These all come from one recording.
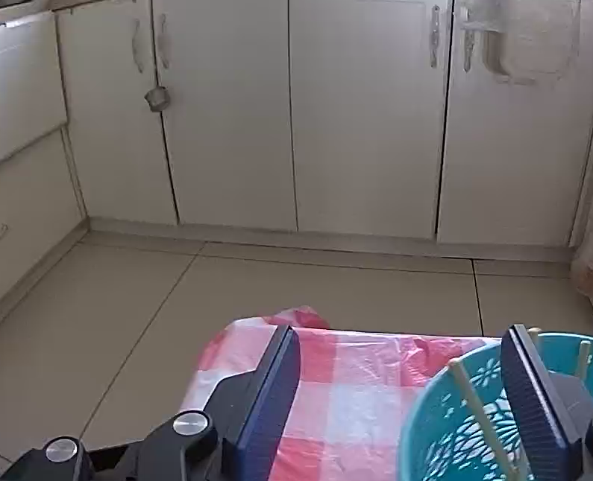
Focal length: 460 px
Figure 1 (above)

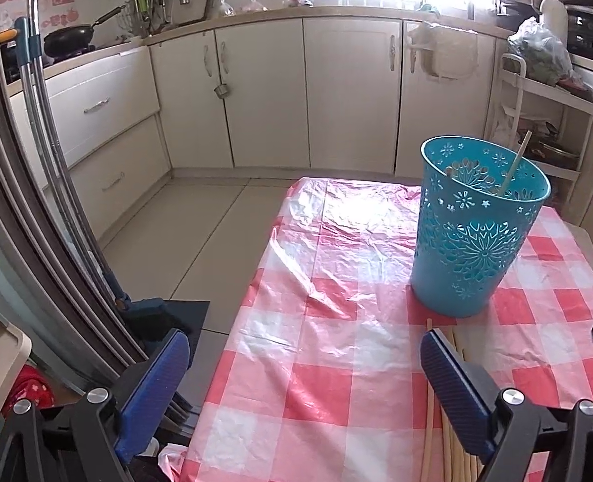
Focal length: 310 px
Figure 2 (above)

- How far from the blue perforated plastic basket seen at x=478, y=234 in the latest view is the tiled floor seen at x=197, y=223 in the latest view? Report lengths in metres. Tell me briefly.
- It's about 1.138 metres.
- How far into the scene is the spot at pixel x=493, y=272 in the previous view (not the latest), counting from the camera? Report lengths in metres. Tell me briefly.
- Roughly 1.159 metres from the viewpoint.
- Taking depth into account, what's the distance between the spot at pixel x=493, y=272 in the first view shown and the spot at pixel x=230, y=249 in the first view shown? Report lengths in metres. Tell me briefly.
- Straight line: 0.748 metres.
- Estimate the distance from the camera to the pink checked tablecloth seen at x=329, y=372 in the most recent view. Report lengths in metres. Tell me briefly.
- Estimated at 0.257 metres.
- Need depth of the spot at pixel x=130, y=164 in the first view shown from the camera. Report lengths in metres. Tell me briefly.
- It's roughly 1.280 metres from the lens.
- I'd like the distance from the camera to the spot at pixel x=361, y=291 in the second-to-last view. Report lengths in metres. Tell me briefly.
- Around 1.145 metres.
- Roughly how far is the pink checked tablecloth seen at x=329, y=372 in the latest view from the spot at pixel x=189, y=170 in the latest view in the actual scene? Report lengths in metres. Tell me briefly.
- My estimate is 1.444 metres.
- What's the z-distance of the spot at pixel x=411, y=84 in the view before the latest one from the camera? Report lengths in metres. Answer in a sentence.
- The spot at pixel x=411, y=84 in the view before the latest one sits about 0.973 metres away.
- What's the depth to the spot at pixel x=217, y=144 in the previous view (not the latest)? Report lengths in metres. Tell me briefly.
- It's roughly 1.179 metres from the lens.
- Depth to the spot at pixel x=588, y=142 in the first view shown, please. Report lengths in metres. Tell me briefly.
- Its depth is about 0.915 metres.
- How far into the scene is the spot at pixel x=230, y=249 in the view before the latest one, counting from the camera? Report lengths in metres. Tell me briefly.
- 1.351 metres or so.
